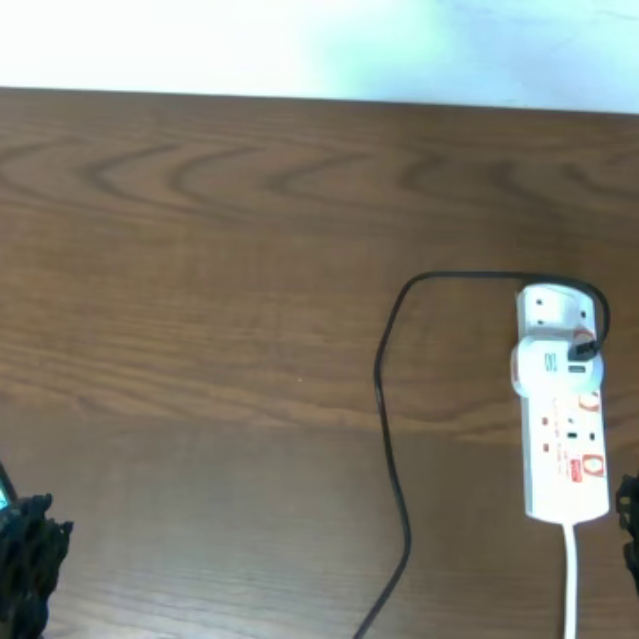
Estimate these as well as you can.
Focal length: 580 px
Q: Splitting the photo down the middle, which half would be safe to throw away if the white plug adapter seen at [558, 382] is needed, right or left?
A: left
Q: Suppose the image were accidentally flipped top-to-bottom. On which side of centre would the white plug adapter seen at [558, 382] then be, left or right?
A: right
